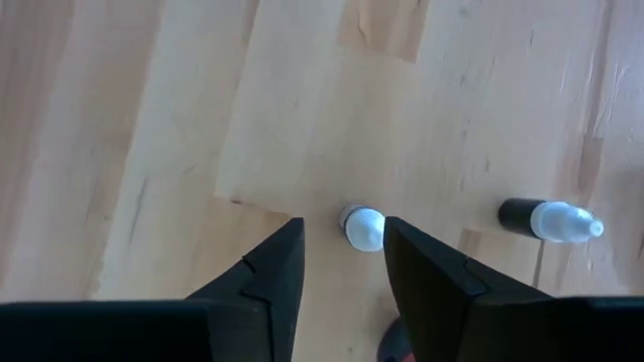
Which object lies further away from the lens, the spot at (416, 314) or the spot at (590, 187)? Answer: The spot at (590, 187) lies farther out.
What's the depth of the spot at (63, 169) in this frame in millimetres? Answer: I'd say 160 mm.
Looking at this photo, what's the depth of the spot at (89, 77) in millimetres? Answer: It's roughly 161 mm from the lens.
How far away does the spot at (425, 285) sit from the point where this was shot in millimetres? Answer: It's 75 mm away.
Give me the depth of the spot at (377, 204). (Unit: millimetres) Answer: Approximately 168 mm.
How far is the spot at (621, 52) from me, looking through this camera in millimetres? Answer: It's roughly 174 mm from the lens.
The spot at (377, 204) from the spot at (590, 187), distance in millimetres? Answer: My estimate is 115 mm.
